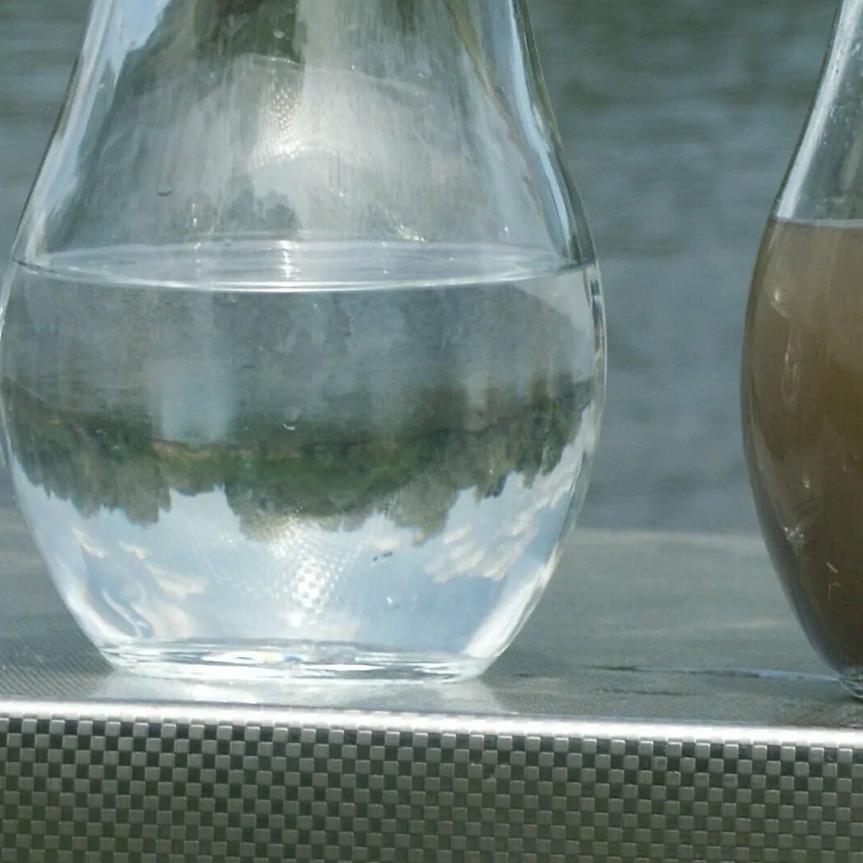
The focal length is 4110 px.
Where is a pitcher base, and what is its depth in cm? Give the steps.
Location: (286, 663)
Edge pixels: (102, 654), (486, 667)
Size in the image = sqrt((486 - 102)**2 + (667 - 654)**2) = 384 px
Real size ~ 7.9 cm
Distance from the camera = focal length * real size / size in the image = 4110 * 7.9 / 384 = 84.6 cm
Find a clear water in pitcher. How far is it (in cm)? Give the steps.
Location: (300, 445)
Edge pixels: (9, 445), (593, 445)
Size in the image = 593 - 9 = 584 px
Real size ~ 11.7 cm
Distance from the camera = focal length * real size / size in the image = 4110 * 11.7 / 584 = 82.3 cm
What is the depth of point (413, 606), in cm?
83.7
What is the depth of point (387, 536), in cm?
82.0
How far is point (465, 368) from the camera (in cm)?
81.7
